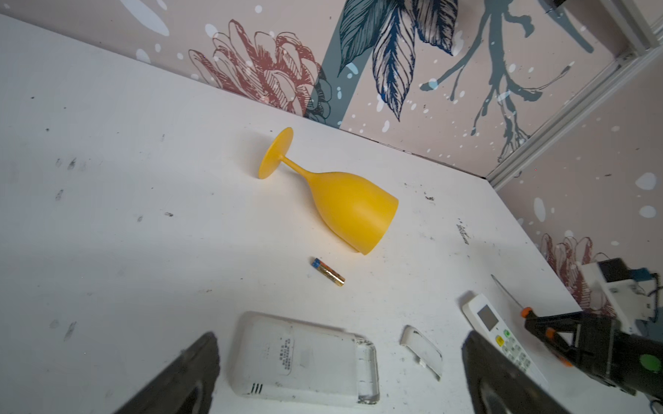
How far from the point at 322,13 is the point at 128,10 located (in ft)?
0.95

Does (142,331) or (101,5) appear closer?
(142,331)

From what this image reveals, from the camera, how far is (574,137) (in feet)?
2.08

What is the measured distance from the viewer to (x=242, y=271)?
261 mm

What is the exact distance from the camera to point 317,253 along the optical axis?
1.035ft

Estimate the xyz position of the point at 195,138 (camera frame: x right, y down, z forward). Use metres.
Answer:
(-0.182, -0.087, 0.340)

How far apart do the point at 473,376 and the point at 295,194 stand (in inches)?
11.76

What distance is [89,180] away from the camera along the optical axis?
9.78 inches

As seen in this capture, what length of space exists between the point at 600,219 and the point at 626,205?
52 millimetres

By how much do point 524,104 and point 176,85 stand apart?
0.78m

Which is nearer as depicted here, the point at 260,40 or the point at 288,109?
the point at 260,40

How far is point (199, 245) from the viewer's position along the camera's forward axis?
0.846ft

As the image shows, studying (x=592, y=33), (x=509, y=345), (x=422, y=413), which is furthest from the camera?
(x=592, y=33)

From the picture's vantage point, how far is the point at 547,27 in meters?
0.49

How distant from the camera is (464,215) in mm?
552

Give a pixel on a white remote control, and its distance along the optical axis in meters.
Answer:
(292, 356), 0.219 meters

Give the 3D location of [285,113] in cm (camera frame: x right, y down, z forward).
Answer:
(-8.8, -16.8, 47.6)

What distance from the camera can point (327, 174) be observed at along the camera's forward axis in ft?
1.04
